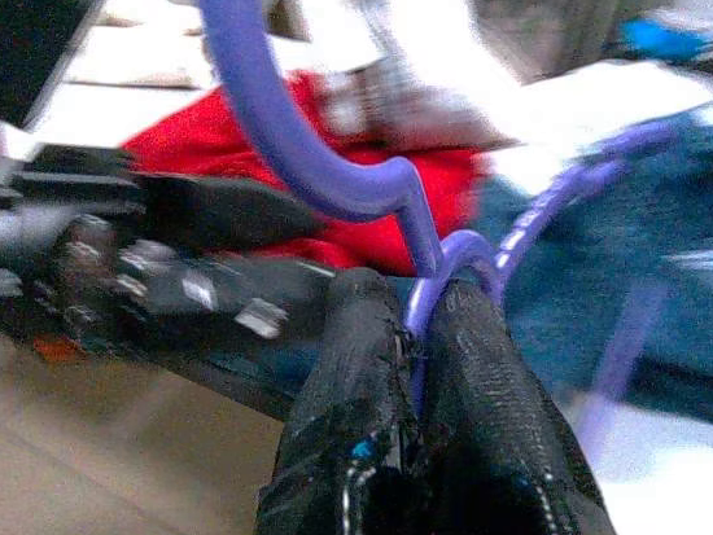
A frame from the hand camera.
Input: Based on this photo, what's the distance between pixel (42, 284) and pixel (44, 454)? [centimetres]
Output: I'd say 95.1 cm.
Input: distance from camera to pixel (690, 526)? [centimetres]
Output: 17.3 cm from the camera.
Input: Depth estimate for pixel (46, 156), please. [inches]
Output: It's 5.9 in away.
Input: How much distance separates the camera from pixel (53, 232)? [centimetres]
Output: Around 13.8 cm.
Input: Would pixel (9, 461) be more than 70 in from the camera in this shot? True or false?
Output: false
